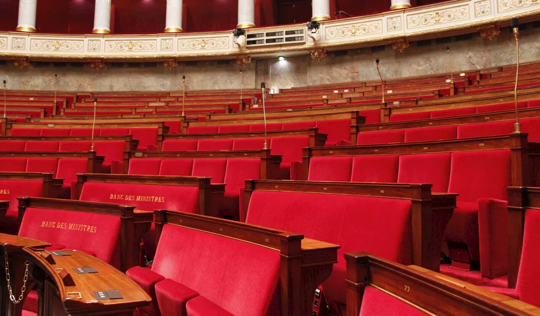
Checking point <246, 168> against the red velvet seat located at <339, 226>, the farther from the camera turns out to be point <246, 168>.
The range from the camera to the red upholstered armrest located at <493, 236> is 4.3 m.
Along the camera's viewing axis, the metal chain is 4.6 m out.
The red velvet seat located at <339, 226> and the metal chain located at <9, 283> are 2.4 m apart.
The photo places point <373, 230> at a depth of 4.2 m.
